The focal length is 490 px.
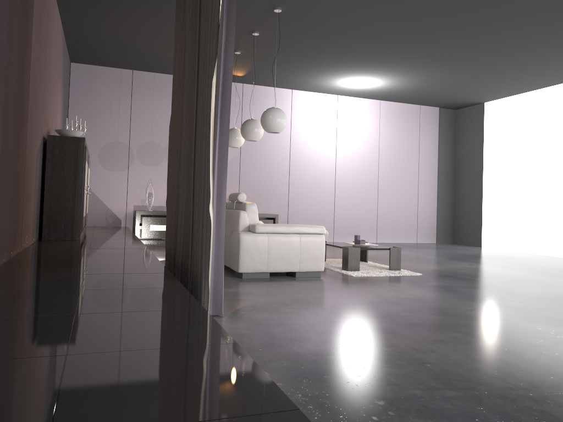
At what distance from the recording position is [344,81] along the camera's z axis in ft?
28.7

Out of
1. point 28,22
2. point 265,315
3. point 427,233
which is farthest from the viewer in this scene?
point 427,233

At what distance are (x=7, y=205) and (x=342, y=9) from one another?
159 inches

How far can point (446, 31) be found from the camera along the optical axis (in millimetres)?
6163

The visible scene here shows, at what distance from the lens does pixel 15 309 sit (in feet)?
6.26

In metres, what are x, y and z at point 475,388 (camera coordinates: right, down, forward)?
(0.82, 0.85, 2.05)

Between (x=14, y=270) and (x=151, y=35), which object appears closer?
(x=14, y=270)

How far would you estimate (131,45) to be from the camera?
23.4 ft

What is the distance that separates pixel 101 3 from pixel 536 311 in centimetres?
543

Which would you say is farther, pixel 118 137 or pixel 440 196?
pixel 440 196

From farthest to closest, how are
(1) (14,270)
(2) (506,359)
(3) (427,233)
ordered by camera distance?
(3) (427,233)
(1) (14,270)
(2) (506,359)

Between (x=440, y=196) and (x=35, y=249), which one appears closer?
(x=35, y=249)

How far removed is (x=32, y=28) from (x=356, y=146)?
7.08 meters

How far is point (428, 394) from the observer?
6.43ft

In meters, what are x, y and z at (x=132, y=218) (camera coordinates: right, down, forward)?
(-2.59, 0.55, 8.45)

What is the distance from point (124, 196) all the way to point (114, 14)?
3427 millimetres

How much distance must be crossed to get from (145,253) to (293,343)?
1.91 m

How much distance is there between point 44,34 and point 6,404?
14.7ft

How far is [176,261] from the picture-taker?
3.71 m

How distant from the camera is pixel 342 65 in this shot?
7779mm

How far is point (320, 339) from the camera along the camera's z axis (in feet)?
8.92

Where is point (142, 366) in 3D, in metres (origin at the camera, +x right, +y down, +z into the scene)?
(-0.37, 0.48, 1.30)

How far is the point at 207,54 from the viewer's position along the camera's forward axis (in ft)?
9.78
